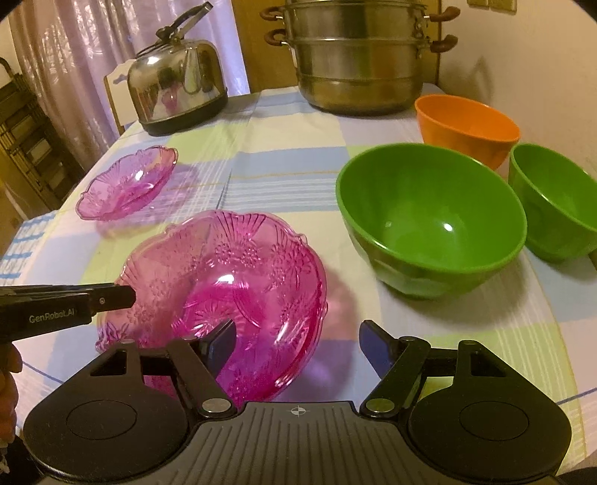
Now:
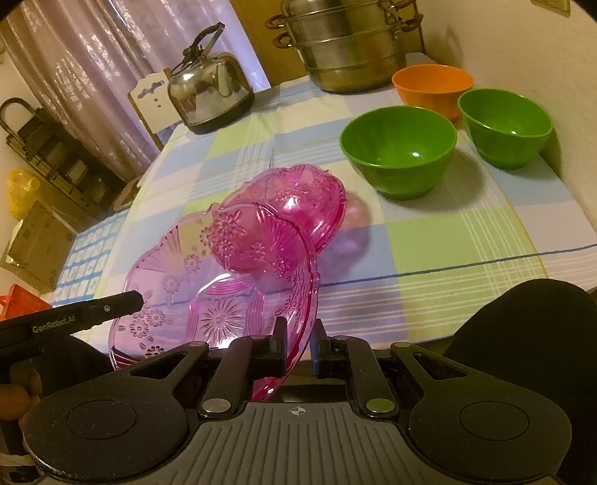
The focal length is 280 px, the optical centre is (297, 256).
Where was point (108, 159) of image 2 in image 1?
[72, 143]
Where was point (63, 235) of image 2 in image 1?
[9, 219]
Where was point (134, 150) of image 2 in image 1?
[99, 139]
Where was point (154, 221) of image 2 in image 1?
[68, 244]
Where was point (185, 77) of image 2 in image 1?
[150, 60]
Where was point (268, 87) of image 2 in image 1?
[246, 92]
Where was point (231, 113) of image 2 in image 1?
[192, 115]
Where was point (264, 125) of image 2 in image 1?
[228, 138]
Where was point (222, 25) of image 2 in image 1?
[208, 5]
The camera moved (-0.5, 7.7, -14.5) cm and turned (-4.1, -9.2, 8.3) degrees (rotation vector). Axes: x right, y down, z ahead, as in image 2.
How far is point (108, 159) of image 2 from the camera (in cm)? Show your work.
Match in image 1: (72, 143)
Lens distortion: too large to triangulate
Depth by eye ≈ 192.0 cm
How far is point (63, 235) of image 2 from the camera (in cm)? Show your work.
Match in image 1: (9, 219)
Lens distortion: too large to triangulate
Depth by eye ≈ 133.3 cm
